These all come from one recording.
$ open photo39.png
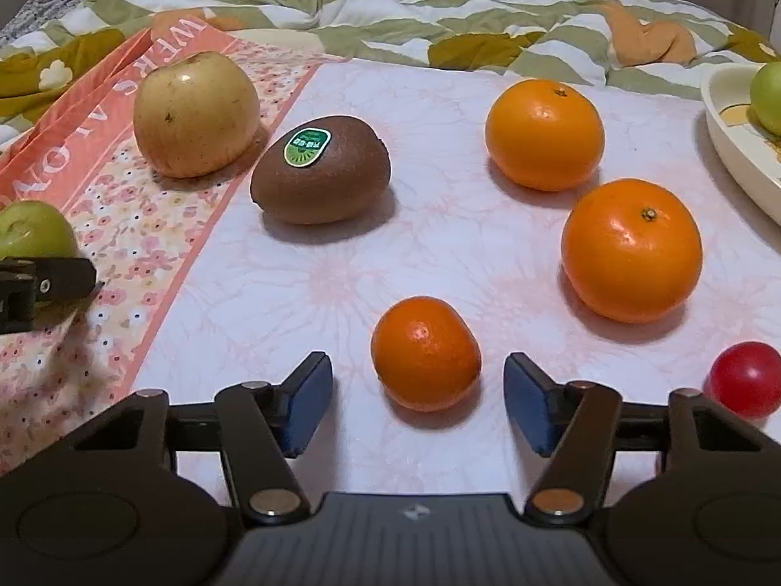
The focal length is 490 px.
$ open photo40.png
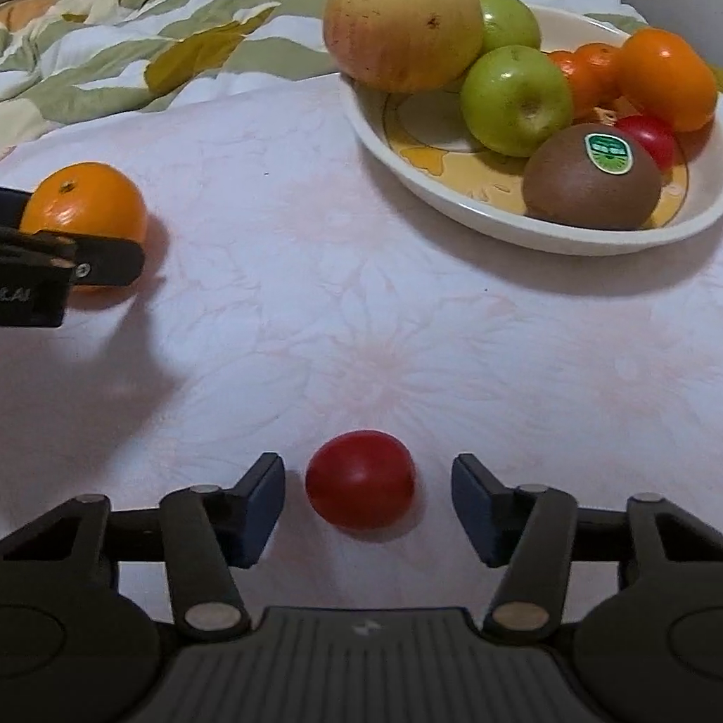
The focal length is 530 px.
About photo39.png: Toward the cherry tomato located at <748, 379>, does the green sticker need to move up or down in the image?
Down.
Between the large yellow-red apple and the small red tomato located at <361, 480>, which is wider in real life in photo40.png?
The large yellow-red apple.
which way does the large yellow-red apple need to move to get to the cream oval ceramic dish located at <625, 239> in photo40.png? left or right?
Right.
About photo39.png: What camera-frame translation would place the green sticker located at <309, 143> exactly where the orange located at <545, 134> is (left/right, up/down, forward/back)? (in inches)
Right by 4.1 inches, then up by 0.3 inches, then forward by 0.4 inches.
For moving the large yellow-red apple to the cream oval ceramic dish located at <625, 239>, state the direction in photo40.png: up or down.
Down.
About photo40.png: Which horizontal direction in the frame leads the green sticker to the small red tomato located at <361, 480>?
Left.
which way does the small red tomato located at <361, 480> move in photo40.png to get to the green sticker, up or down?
Up.
